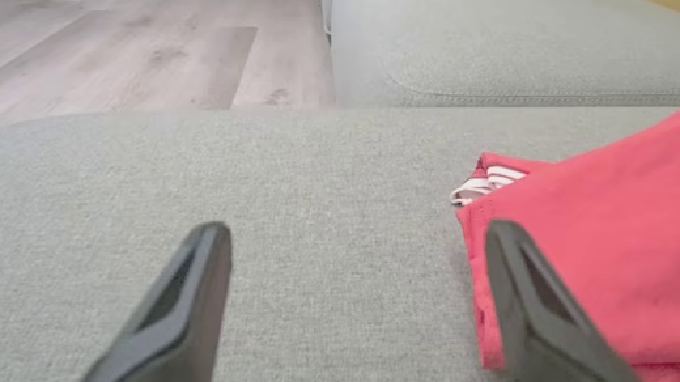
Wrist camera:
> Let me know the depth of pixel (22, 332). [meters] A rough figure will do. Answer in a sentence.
In camera coordinates, pixel (22, 332) has a depth of 0.26 meters.
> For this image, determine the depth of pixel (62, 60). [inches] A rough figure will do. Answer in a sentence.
Pixel (62, 60) appears at a camera distance of 79 inches.
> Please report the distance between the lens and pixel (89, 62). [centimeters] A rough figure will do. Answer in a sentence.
In this image, the depth of pixel (89, 62) is roughly 199 centimeters.
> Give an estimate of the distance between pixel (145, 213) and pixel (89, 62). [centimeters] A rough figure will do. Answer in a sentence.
Pixel (145, 213) and pixel (89, 62) are 183 centimeters apart.
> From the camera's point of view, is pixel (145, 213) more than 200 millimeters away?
Yes
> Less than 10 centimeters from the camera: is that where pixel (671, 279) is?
No
